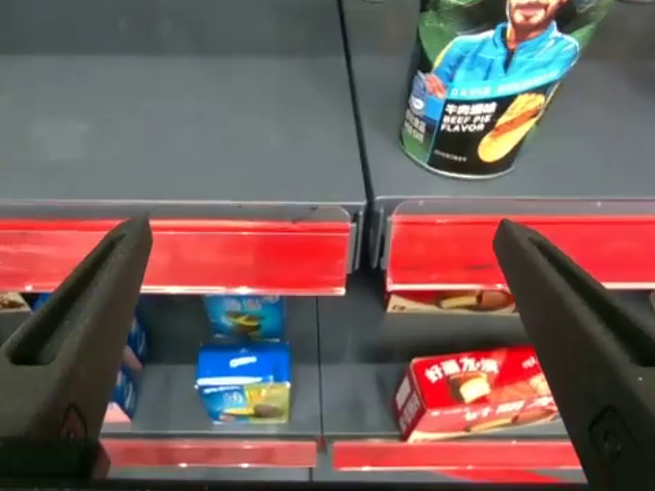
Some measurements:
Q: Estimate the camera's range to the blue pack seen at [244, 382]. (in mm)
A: The camera is 455 millimetres from the blue pack seen at [244, 382].
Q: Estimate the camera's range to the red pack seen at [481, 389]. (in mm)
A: The camera is 484 millimetres from the red pack seen at [481, 389].
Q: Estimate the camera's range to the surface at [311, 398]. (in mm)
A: The camera is 568 millimetres from the surface at [311, 398].
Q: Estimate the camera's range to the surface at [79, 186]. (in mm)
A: The camera is 223 millimetres from the surface at [79, 186].
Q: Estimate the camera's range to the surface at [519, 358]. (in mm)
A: The camera is 506 millimetres from the surface at [519, 358].
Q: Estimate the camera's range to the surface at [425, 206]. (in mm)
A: The camera is 225 millimetres from the surface at [425, 206].
